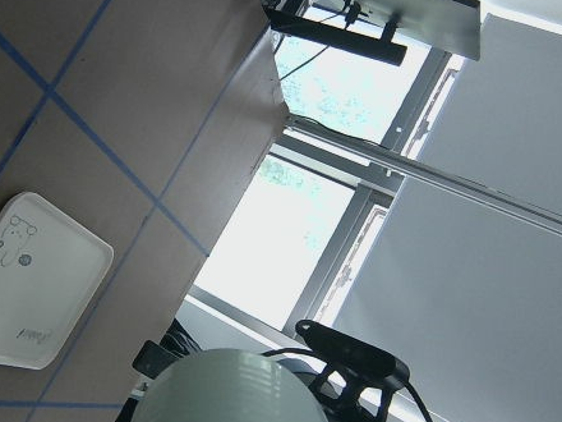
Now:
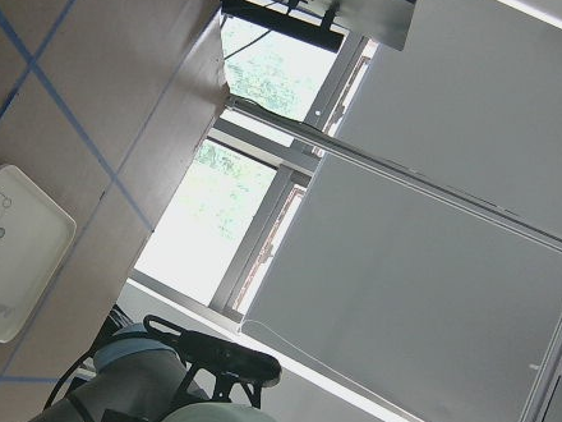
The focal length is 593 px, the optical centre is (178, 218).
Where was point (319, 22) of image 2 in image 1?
[380, 35]
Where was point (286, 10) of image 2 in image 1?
[344, 25]
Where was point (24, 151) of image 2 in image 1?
[47, 179]
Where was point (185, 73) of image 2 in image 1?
[233, 94]
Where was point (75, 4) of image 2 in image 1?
[95, 29]
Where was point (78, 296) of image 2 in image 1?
[122, 322]
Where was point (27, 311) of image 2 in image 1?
[63, 338]
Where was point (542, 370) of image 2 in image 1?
out of view
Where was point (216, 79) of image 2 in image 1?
[271, 99]
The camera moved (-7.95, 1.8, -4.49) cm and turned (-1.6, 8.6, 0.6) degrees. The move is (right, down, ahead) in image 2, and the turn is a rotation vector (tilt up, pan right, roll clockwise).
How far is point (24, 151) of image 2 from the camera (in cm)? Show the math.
In image 1: (47, 179)
Lens distortion: small
Without the rotation = (47, 179) rotated by (1.6, -8.6, -0.6) degrees = (-51, 162)
Shift in x = -51 - 24 = -75 px
Pixels from centre = -51 - 178 = -229 px
Depth = (focal length * move right - pixels from centre * move ahead) / shift = (593 * (-7.95) - (-229) * (-4.49)) / (-75) = (-4714.35 - 1028.21) / (-75) = -5742.56 / (-75) = 76.6 cm
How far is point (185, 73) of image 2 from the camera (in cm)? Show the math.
In image 1: (233, 94)
Lens distortion: small
Without the rotation = (233, 94) rotated by (1.6, -8.6, -0.6) degrees = (142, 77)
Shift in x = 142 - 185 = -43 px
Pixels from centre = 142 - 178 = -36 px
Depth = (focal length * move right - pixels from centre * move ahead) / shift = (593 * (-7.95) - (-36) * (-4.49)) / (-43) = (-4714.35 - 161.64) / (-43) = -4875.99 / (-43) = 113.4 cm
